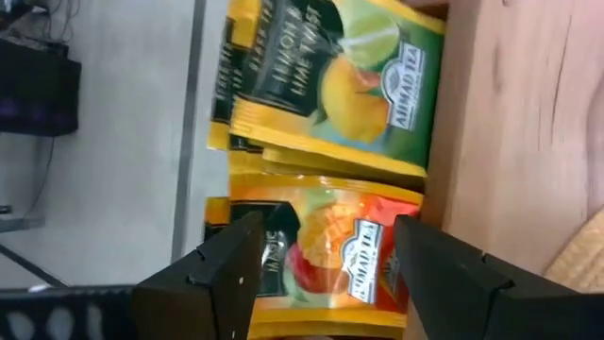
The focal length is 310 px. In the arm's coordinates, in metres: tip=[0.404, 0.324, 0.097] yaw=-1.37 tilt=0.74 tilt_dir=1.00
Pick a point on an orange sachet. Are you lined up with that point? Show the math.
Orange sachet: pixel (332, 247)
Going straight down, the gripper lands at: (355, 225)
Error right in the picture ≈ -0.009 m
Error up in the picture ≈ -0.009 m
Picture right, in the arm's axes = (cos(yaw), sin(yaw)) = (cos(-1.37), sin(-1.37)) = (0.199, -0.980)
Picture up, in the arm's axes = (-sin(yaw), cos(yaw)) = (0.980, 0.199)
Move = error right × picture right + error up × picture up = -0.009 × (0.199, -0.980) + (-0.009) × (0.980, 0.199) = (-0.011, 0.007) m
Target = tip + move = (0.404, 0.324) + (-0.011, 0.007) = (0.393, 0.331) m
Distance to move = √((-0.011)² + 0.007²) = 0.013 m
Lined up (within 0.02 m)? 0.013 < 0.02, so yes
